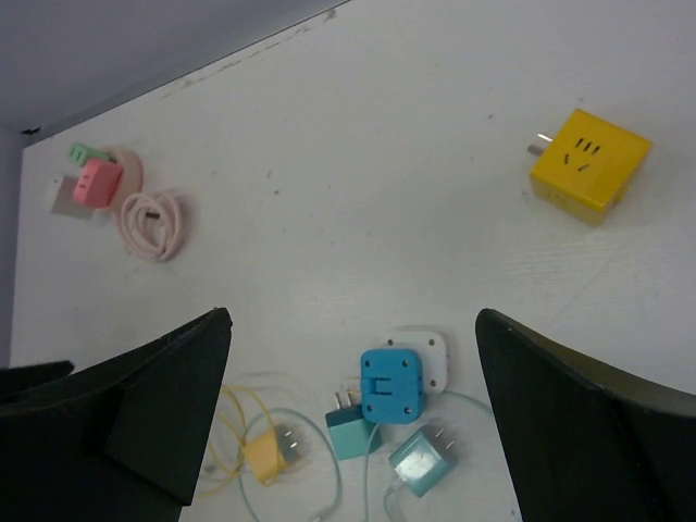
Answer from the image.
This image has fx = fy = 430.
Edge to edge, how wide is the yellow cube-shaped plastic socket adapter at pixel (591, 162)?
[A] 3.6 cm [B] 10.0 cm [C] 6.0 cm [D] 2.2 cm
C
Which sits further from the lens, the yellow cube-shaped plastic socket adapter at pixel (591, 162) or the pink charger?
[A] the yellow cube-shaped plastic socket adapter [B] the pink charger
B
